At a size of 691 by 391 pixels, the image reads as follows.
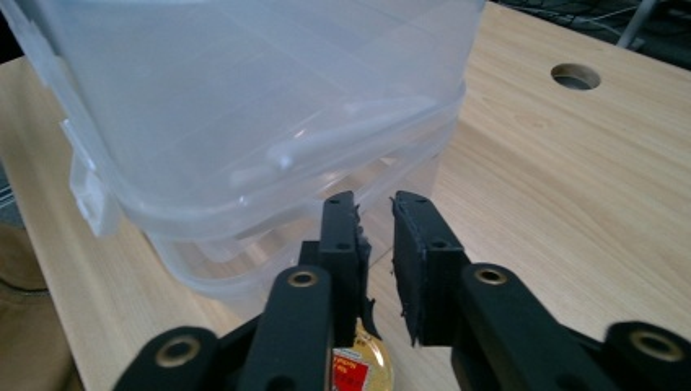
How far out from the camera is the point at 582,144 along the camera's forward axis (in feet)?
1.07

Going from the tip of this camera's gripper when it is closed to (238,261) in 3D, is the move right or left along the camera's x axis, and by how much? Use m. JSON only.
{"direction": "left", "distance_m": 0.091}

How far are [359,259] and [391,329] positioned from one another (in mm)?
175

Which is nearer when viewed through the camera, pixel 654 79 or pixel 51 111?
pixel 654 79

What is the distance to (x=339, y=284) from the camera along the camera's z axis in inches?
2.99

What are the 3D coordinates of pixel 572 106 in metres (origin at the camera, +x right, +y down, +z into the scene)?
(0.231, -0.090, 0.357)

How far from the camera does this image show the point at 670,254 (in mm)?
255

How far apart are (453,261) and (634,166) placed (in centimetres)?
32.8

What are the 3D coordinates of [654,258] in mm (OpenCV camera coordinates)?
(224, 46, 254)

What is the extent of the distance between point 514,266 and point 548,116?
0.18 meters

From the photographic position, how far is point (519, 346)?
0.05 metres

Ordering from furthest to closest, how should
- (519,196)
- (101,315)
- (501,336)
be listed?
(519,196), (101,315), (501,336)

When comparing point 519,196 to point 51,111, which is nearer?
point 519,196

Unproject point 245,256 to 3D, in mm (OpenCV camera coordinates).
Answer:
(-78, 48, 277)

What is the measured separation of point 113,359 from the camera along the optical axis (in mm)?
238

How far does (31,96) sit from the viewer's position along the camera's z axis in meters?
0.43

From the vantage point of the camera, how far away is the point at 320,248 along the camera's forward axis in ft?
0.25

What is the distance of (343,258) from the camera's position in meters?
0.08

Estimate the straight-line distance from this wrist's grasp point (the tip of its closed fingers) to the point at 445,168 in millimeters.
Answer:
223

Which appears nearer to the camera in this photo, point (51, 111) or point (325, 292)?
point (325, 292)

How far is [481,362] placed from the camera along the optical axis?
2.57 inches

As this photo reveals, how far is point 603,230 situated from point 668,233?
46 mm

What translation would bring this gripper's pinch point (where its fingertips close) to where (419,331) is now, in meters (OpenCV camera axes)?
(0.008, 0.024, -0.034)

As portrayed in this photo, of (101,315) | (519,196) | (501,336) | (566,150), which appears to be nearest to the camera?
(501,336)

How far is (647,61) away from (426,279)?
481 mm

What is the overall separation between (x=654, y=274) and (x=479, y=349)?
26.6 centimetres

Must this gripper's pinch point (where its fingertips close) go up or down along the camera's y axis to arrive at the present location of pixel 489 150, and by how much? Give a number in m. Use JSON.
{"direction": "up", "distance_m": 0.048}
